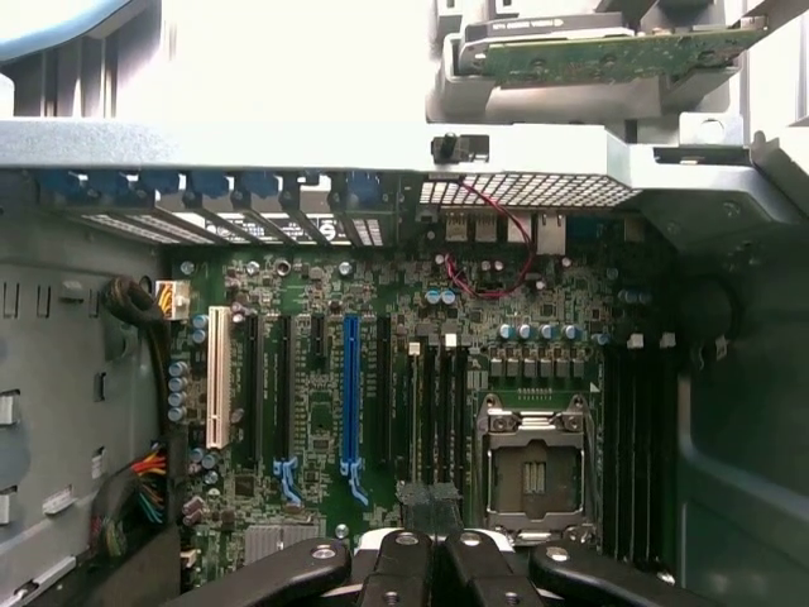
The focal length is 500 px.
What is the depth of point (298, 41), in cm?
32.9
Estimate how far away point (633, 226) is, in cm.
29.8
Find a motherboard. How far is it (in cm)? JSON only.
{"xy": [352, 392], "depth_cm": 30.8}
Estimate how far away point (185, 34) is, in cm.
32.8
